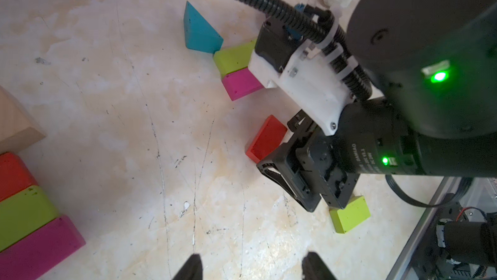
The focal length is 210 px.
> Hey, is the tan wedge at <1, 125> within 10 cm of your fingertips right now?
No.
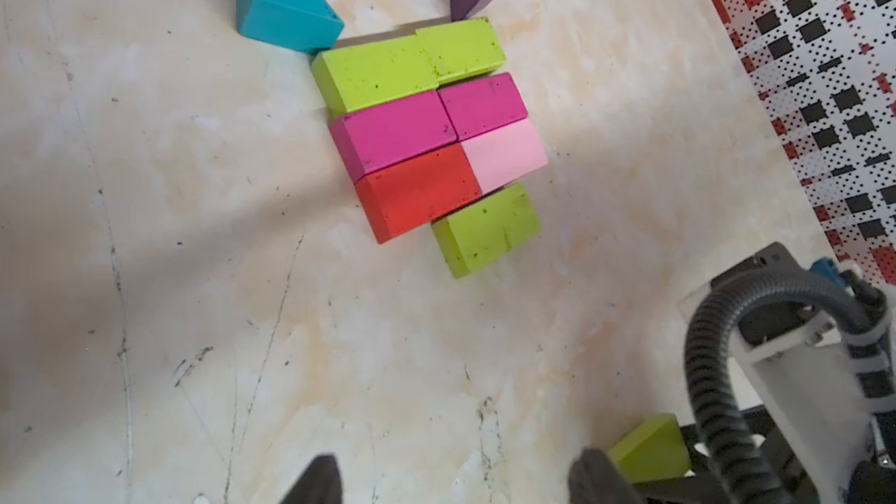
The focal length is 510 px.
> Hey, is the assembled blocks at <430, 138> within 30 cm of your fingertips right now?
Yes.
